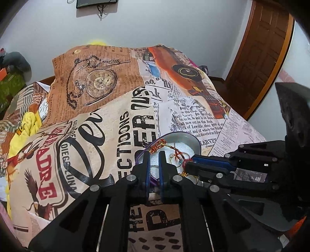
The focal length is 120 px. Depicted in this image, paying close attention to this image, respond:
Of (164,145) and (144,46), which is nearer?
(164,145)

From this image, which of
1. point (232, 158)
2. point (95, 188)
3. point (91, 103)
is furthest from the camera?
point (91, 103)

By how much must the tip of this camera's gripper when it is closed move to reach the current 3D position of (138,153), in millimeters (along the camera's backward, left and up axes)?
(-54, 26, -11)

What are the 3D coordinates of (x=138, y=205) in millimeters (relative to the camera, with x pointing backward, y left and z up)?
(-131, 23, -108)

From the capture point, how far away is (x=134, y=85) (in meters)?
0.373

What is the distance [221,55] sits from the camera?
148.7 cm

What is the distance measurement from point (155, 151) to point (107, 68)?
417mm

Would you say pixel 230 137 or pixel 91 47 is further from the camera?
pixel 91 47

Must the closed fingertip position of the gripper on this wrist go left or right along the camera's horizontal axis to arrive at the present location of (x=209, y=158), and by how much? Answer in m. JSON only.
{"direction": "right", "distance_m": 0.065}

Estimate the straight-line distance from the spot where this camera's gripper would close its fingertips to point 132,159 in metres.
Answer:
0.060

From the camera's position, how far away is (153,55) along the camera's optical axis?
0.597m

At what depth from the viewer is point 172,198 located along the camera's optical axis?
0.066 m

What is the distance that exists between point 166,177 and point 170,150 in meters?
0.089

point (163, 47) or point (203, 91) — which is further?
point (163, 47)

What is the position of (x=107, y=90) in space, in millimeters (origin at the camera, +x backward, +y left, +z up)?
(-393, 173, 123)

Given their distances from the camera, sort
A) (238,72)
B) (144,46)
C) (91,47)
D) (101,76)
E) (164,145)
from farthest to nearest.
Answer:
(238,72) → (144,46) → (91,47) → (101,76) → (164,145)

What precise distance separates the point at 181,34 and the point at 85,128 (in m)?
1.506

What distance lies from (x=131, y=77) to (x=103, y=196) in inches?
15.31

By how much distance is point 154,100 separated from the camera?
0.271 metres

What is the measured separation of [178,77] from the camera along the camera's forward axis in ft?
1.751

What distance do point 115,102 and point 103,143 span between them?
0.113 m

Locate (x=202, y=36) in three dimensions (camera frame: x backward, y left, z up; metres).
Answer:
(-1.178, -0.625, 1.176)

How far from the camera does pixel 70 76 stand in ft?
1.136

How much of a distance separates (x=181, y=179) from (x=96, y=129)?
0.195 m

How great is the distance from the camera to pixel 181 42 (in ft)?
3.954

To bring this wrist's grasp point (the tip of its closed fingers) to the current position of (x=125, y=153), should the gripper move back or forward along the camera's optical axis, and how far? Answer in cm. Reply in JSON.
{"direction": "forward", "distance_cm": 4.3}

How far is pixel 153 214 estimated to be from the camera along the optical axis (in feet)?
0.384
